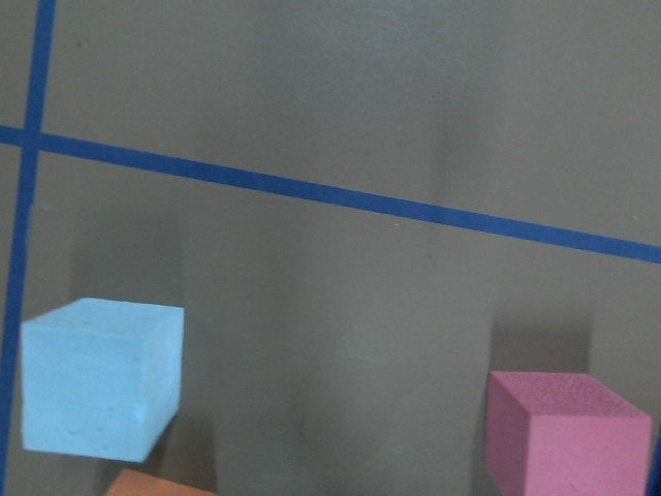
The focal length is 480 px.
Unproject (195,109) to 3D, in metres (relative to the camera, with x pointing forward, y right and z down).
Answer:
(0.275, -0.078, -0.079)

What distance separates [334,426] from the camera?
297 millimetres

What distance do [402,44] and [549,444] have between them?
0.749 feet

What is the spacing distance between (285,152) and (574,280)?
7.51 inches

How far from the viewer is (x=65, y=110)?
0.274 metres

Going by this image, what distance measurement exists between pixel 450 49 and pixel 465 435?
0.234 metres

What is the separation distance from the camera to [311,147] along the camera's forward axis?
279mm

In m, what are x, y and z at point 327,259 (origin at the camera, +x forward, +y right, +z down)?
(0.286, -0.002, 0.008)

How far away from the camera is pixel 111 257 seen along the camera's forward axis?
0.284 m

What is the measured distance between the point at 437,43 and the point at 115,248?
0.732ft

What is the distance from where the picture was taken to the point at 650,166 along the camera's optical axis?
283 mm

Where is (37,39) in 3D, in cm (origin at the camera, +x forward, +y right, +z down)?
(27.0, -16.7, -11.8)

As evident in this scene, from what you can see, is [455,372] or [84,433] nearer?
[84,433]

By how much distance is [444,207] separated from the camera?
28.4 cm

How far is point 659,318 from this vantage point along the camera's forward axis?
0.961 feet

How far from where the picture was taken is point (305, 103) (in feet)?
0.906

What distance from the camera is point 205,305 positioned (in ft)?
0.943

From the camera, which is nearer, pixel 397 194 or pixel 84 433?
pixel 84 433

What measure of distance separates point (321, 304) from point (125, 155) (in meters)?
0.145

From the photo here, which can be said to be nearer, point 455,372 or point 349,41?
point 349,41

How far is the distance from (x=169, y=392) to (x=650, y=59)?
33.8 cm

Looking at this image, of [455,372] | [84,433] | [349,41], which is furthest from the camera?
[455,372]

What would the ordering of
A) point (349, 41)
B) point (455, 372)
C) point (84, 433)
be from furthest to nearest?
point (455, 372), point (349, 41), point (84, 433)
